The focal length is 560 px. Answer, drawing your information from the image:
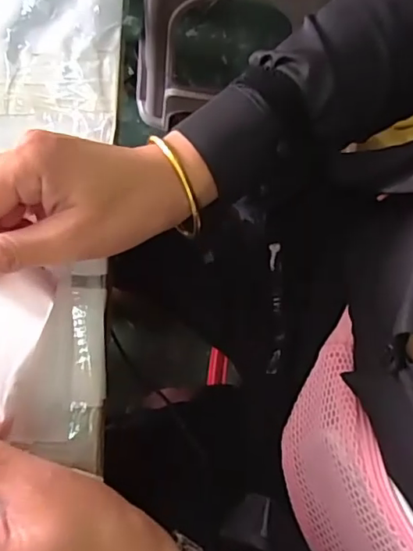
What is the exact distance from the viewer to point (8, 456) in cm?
25.3

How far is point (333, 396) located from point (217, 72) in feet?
3.170

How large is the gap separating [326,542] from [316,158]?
0.782 feet

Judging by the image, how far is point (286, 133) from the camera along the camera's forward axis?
322 millimetres

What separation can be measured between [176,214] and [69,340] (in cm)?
9.9

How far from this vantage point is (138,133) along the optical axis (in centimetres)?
114.8

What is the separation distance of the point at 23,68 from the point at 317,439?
12.24 inches

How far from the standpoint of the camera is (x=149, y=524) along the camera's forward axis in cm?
26.5

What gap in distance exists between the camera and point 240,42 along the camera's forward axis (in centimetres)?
119.6

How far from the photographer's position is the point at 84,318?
0.332m

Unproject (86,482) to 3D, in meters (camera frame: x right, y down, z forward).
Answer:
(-0.055, 0.091, 0.258)

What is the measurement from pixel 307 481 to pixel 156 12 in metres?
0.745

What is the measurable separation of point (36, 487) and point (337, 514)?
0.200 metres

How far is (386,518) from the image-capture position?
1.083 ft

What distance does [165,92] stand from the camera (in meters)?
1.031

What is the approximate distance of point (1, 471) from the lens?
9.80 inches

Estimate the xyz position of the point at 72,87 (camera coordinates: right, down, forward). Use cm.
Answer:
(-9.3, -13.0, 36.3)

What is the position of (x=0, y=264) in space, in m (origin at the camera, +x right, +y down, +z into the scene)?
(-0.104, -0.006, 0.271)
